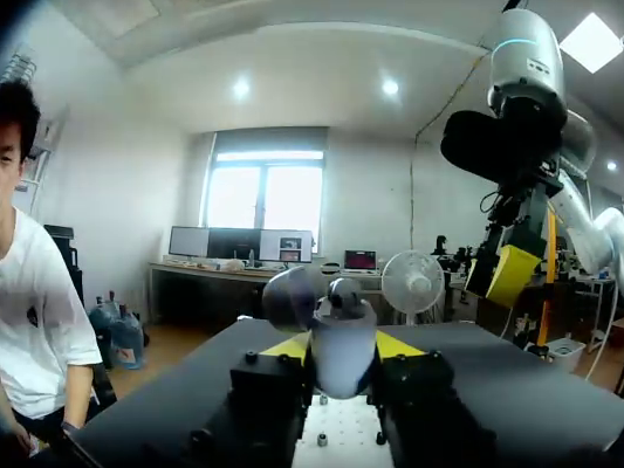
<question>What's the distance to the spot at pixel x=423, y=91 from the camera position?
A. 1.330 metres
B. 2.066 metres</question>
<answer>B</answer>
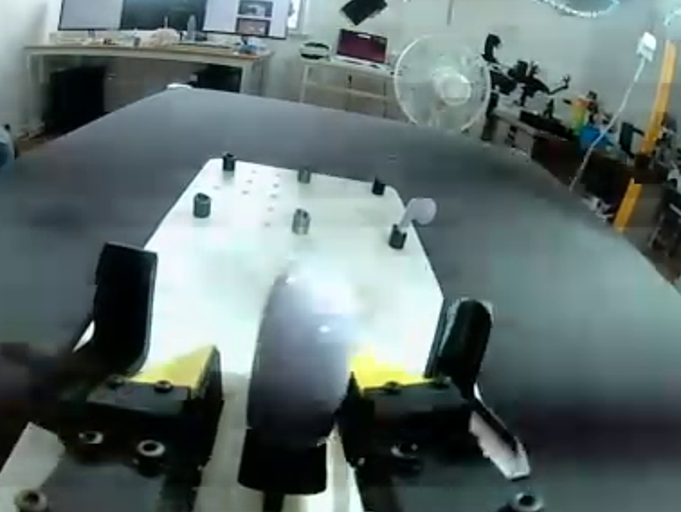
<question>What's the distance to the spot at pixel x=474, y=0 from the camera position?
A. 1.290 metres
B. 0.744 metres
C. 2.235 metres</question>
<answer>C</answer>
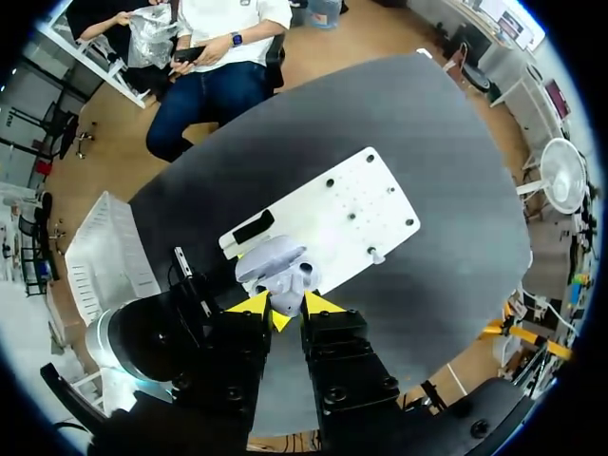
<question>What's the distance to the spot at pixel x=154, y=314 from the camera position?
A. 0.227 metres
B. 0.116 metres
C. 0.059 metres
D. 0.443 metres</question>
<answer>B</answer>
